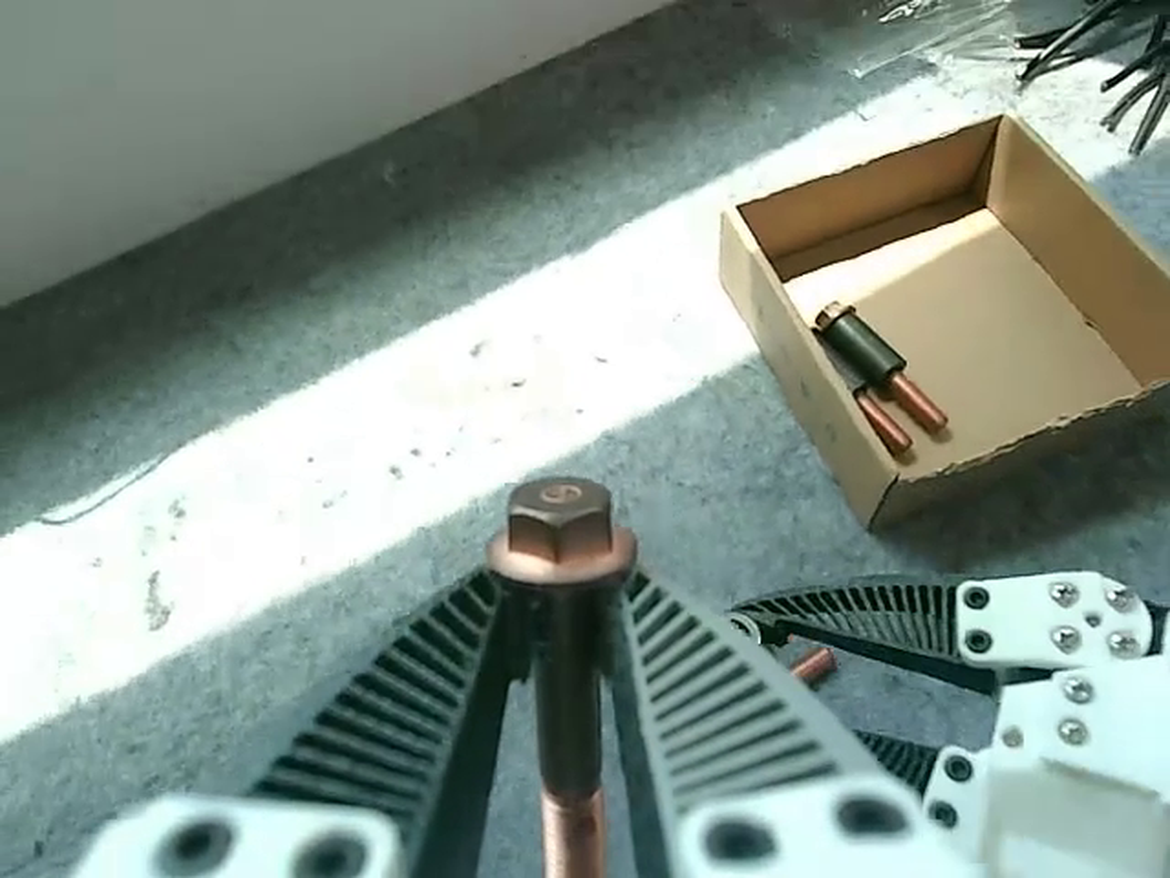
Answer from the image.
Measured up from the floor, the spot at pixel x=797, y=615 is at 11.4 cm.
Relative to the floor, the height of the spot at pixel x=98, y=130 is 6.9 cm.
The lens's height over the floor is 33.1 cm.
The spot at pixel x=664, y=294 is 0.0 cm above the floor.
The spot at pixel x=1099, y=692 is 16.8 cm above the floor.
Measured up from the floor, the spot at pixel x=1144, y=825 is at 16.6 cm.
